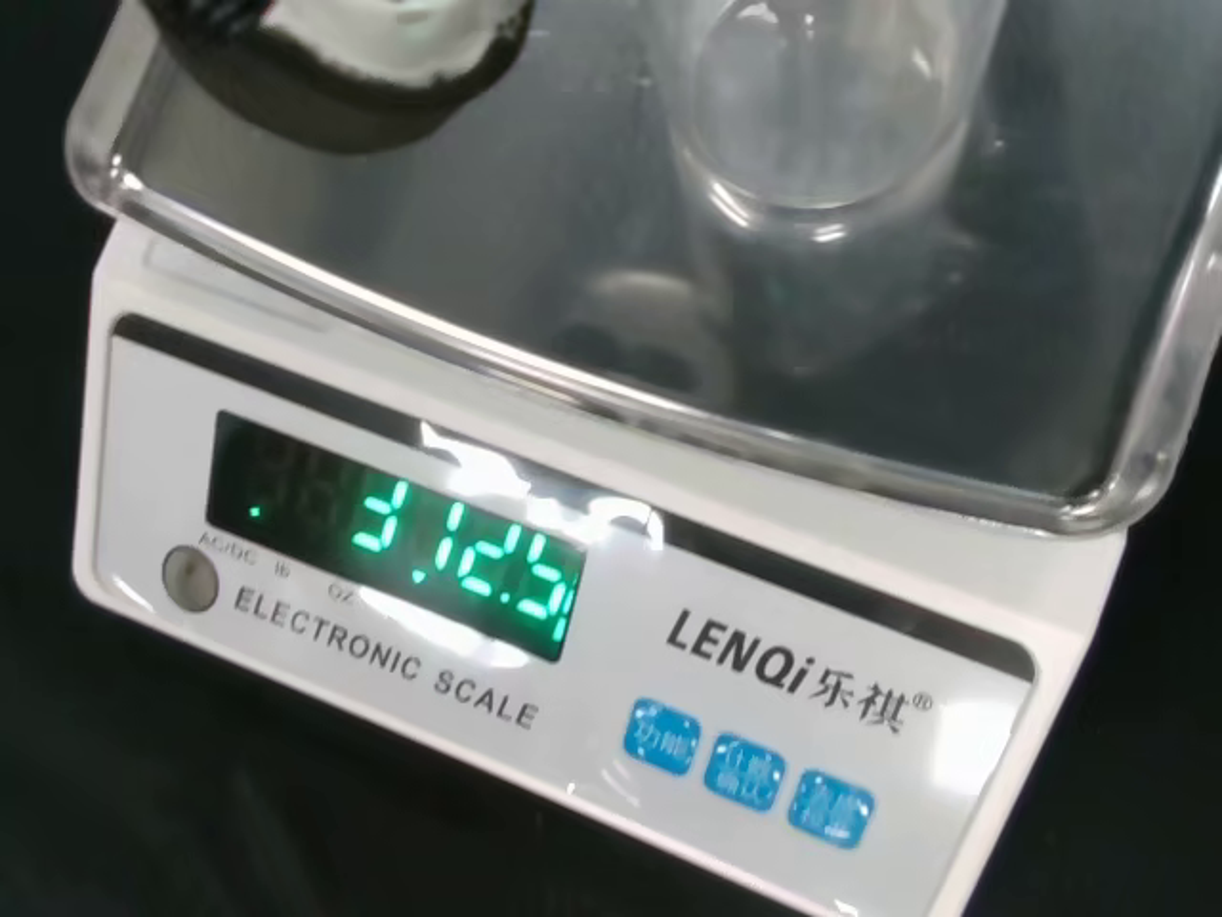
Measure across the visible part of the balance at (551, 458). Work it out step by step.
Real size ≈ 19.9 cm
Edge pixels: (83, 458), (1177, 458)
Size in the image = 1177 − 83 = 1094 px
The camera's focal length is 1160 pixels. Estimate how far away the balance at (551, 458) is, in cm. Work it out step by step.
Distance from the camera = focal length × real size / size in the image = 1160 × 19.9 / 1094 = 21.1 cm
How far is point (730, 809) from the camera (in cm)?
21.4
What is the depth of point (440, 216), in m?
0.196
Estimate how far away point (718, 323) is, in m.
0.185
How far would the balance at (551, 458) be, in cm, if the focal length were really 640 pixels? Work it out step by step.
Distance from the camera = focal length × real size / size in the image = 640 × 19.9 / 1094 = 11.6 cm
